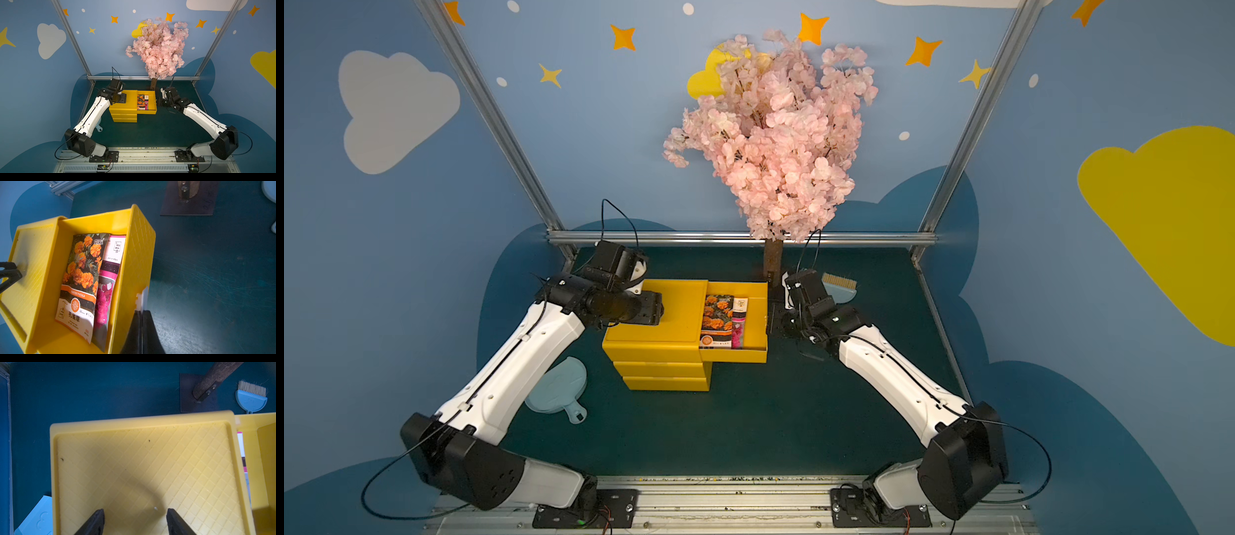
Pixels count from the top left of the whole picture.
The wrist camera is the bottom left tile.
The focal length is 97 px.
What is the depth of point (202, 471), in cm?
10.5
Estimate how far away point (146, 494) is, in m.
0.100
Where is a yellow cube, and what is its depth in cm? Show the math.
Pixel: (142, 466)
Edge pixels: (52, 479), (243, 472)
Size in the image = sqrt((243 - 52)**2 + (479 - 472)**2) = 191 px
Real size ~ 19.9 cm
Depth = focal length * real size / size in the image = 97 * 19.9 / 191 = 10.1 cm
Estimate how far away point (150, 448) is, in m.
0.105
